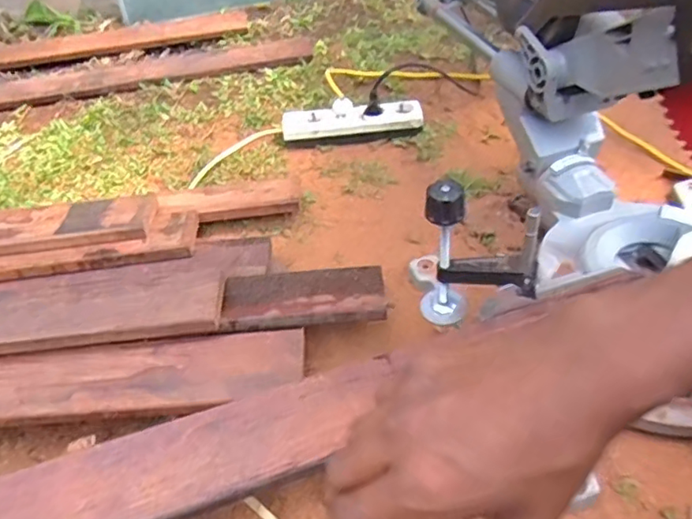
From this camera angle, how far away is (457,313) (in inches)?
24.14

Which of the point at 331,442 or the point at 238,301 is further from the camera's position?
the point at 238,301

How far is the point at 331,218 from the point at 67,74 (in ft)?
2.459

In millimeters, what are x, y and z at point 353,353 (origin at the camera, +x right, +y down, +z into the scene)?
(9, 112, 682)

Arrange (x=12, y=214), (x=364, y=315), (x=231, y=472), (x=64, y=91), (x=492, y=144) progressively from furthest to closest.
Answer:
(x=64, y=91)
(x=492, y=144)
(x=12, y=214)
(x=364, y=315)
(x=231, y=472)

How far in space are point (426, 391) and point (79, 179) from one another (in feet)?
2.816

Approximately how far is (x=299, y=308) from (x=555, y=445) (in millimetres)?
418

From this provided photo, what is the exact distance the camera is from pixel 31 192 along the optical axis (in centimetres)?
93.8

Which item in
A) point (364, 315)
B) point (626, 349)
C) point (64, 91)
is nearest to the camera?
point (626, 349)

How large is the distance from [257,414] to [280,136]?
0.580 metres

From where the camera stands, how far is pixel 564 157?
723mm

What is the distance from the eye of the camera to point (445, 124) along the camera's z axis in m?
1.006

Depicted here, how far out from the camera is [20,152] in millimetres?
1023

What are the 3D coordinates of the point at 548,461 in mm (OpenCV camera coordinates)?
(85, 85, 239)

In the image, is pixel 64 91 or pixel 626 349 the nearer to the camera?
pixel 626 349

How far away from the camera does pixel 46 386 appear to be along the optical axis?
0.593 metres

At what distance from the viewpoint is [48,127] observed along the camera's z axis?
1079 mm

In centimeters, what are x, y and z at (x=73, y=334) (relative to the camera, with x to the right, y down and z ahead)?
(-28.9, 7.9, 60.8)

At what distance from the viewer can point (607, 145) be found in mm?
916

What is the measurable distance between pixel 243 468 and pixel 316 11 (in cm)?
118.5

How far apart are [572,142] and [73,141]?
0.841 m

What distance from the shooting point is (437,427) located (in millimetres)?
252
